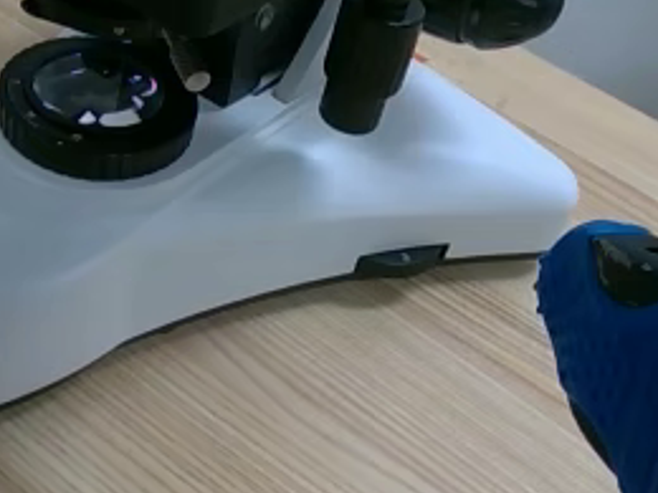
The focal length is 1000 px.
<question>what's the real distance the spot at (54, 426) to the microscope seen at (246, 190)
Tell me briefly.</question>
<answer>About 102 mm, straight-line.</answer>
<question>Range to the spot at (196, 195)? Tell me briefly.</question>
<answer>Roughly 329 mm from the viewpoint.</answer>
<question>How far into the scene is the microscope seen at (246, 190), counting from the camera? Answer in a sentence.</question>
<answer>Its depth is about 345 mm.</answer>
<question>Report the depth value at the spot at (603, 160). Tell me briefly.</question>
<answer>Roughly 540 mm.</answer>
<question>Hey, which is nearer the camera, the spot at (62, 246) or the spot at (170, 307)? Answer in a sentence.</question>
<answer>It's the spot at (62, 246).</answer>
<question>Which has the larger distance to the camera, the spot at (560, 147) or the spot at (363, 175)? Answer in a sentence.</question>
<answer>The spot at (560, 147) sits farther back.</answer>
